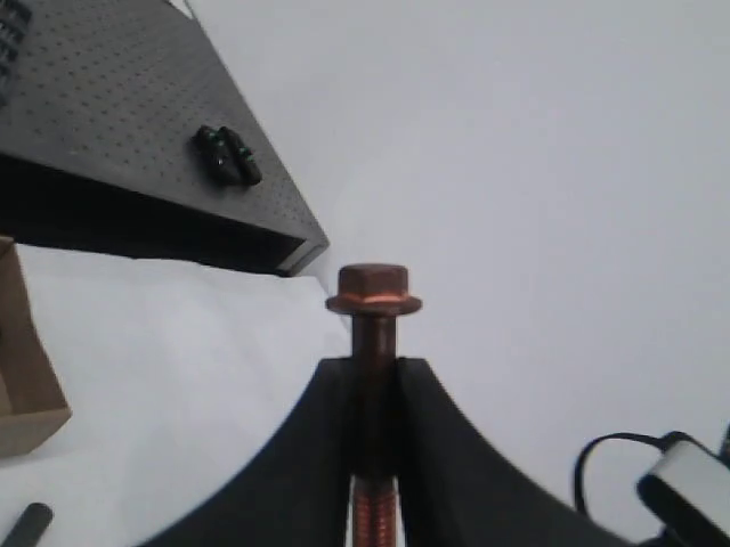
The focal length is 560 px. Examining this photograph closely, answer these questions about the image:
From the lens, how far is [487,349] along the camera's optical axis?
31.23 inches

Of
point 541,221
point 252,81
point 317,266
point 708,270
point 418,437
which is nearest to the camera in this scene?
point 418,437

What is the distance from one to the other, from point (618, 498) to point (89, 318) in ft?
2.10

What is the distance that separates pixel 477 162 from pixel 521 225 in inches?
4.56

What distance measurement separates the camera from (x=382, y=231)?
0.89 meters

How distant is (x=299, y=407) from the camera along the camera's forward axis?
0.307 feet

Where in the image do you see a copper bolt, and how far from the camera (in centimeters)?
(373,298), 10.6 centimeters

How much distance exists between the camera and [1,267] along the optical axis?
419 millimetres

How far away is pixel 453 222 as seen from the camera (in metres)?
0.84

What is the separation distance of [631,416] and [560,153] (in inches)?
13.85

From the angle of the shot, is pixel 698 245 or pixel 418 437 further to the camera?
pixel 698 245

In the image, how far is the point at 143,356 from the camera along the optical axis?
0.52m

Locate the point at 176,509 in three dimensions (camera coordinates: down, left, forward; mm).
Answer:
(206, 149, 448)

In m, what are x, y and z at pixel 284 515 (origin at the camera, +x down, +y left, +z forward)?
(0.030, 0.009, 0.064)

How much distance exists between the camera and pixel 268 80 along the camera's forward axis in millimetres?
1038

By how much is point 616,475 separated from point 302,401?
735 millimetres

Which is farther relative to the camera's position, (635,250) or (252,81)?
(252,81)

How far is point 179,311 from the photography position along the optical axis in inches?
23.78
